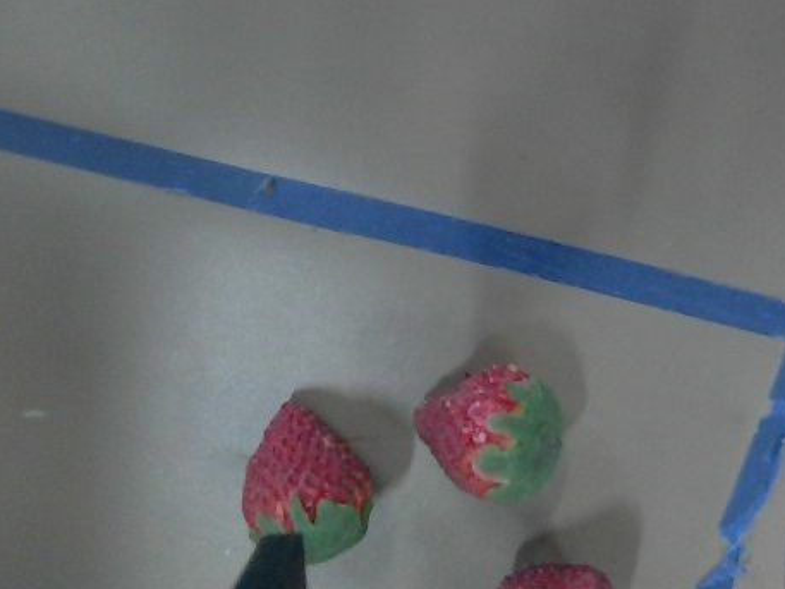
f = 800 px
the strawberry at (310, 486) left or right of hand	left
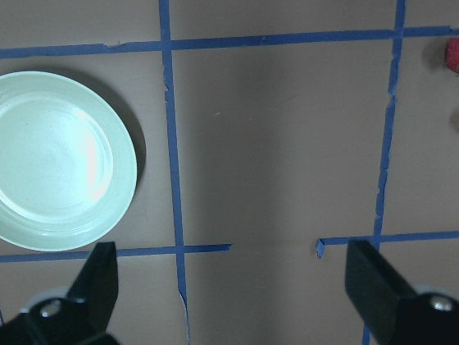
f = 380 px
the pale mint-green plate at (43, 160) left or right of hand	left
